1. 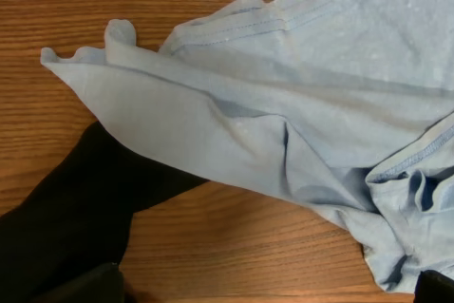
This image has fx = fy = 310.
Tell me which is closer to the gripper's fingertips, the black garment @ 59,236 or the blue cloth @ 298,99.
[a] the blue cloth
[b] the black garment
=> [a] the blue cloth
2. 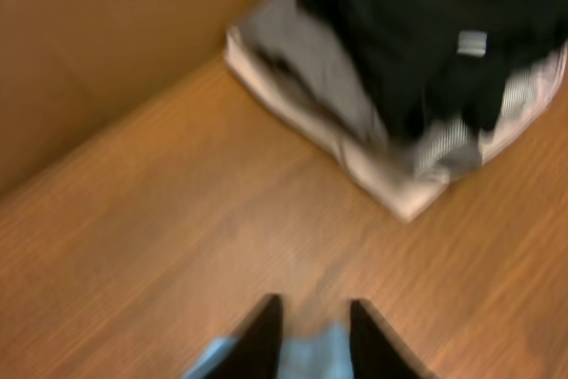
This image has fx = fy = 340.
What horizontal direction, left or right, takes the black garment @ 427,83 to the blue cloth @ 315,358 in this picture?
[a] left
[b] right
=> [a] left
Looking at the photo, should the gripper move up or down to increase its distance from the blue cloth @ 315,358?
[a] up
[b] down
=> [a] up
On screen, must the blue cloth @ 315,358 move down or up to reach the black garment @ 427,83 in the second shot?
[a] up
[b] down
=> [a] up
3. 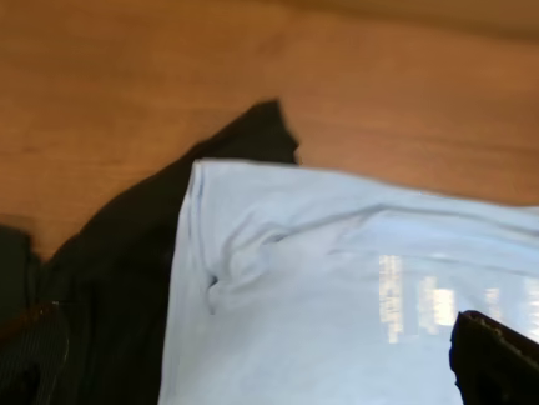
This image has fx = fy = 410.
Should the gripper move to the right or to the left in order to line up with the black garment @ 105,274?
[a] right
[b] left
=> [b] left
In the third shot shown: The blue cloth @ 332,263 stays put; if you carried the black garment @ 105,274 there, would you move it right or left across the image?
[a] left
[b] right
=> [b] right
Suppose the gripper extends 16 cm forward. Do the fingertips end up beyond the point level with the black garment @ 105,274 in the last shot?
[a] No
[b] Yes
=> [a] No
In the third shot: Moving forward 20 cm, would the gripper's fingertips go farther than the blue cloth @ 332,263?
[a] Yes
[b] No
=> [b] No
